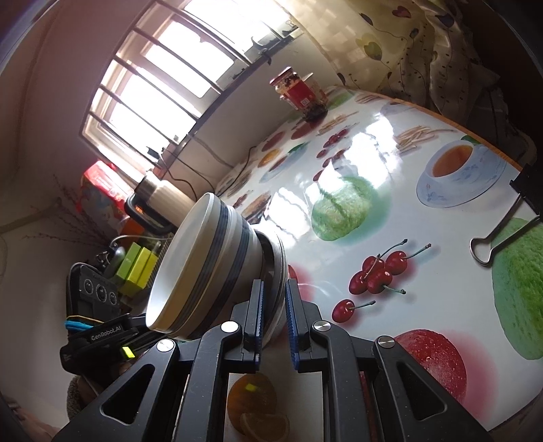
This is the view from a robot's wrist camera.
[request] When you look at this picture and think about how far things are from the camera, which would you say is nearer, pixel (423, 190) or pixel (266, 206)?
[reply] pixel (423, 190)
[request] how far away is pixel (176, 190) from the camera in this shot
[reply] 24.8 in
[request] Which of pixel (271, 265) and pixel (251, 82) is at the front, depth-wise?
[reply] pixel (271, 265)
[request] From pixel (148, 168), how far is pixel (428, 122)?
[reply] 39.5 in
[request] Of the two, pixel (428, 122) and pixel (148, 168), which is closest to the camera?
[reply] pixel (428, 122)
